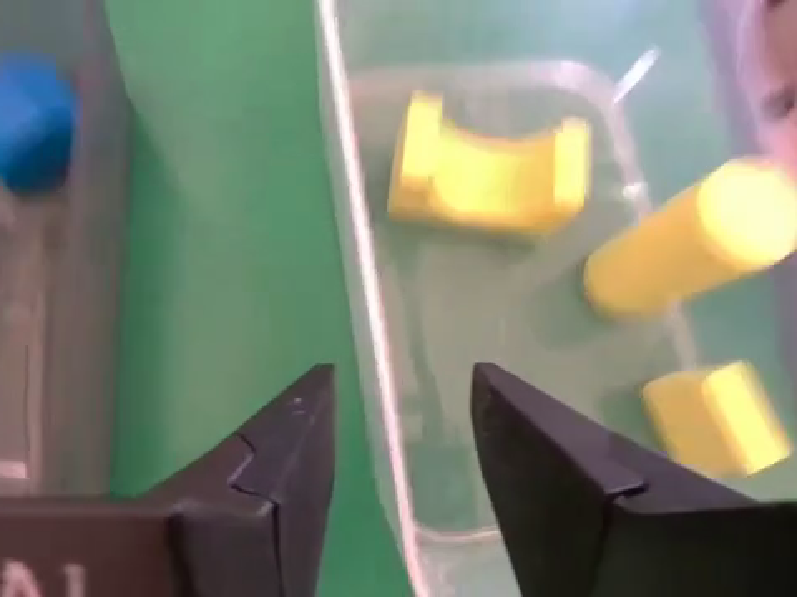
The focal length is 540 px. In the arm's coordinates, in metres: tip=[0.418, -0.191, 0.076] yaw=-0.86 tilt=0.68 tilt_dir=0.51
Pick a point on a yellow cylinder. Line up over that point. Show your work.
Yellow cylinder: pixel (731, 226)
Where the gripper would land: (349, 429)
Error right in the picture: about 0.091 m
Error up in the picture: about 0.048 m
Picture right, in the arm's axes = (cos(yaw), sin(yaw)) = (cos(-0.86), sin(-0.86)) = (0.652, -0.758)
Picture up, in the arm's axes = (-sin(yaw), cos(yaw)) = (0.758, 0.652)
Move = error right * picture right + error up * picture up = 0.091 * (0.652, -0.758) + 0.048 * (0.758, 0.652) = (0.096, -0.038) m
Goal = tip + move = (0.418, -0.191) + (0.096, -0.038) = (0.514, -0.229) m
Distance to move = sqrt(0.096^2 + (-0.038)^2) = 0.103 m
Lined up before moving (within 0.02 m)? 0.103 >= 0.02, so no
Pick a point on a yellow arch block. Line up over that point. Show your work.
Yellow arch block: pixel (502, 184)
Where the gripper would land: (349, 429)
Error right in the picture: about 0.051 m
Error up in the picture: about 0.083 m
Picture right, in the arm's axes = (cos(yaw), sin(yaw)) = (cos(-0.86), sin(-0.86)) = (0.652, -0.758)
Picture up, in the arm's axes = (-sin(yaw), cos(yaw)) = (0.758, 0.652)
Move = error right * picture right + error up * picture up = 0.051 * (0.652, -0.758) + 0.083 * (0.758, 0.652) = (0.096, 0.015) m
Goal = tip + move = (0.418, -0.191) + (0.096, 0.015) = (0.514, -0.176) m
Distance to move = sqrt(0.096^2 + 0.015^2) = 0.097 m
Lined up before moving (within 0.02 m)? 0.097 >= 0.02, so no
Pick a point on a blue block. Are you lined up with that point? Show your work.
Blue block: pixel (14, 98)
Where the gripper would land: (349, 429)
Error right in the picture: about -0.111 m
Error up in the picture: about 0.098 m
Picture right, in the arm's axes = (cos(yaw), sin(yaw)) = (cos(-0.86), sin(-0.86)) = (0.652, -0.758)
Picture up, in the arm's axes = (-sin(yaw), cos(yaw)) = (0.758, 0.652)
Move = error right * picture right + error up * picture up = -0.111 * (0.652, -0.758) + 0.098 * (0.758, 0.652) = (0.002, 0.148) m
Goal = tip + move = (0.418, -0.191) + (0.002, 0.148) = (0.420, -0.043) m
Distance to move = sqrt(0.002^2 + 0.148^2) = 0.148 m
Lined up (within 0.02 m)? 0.148 >= 0.02, so no
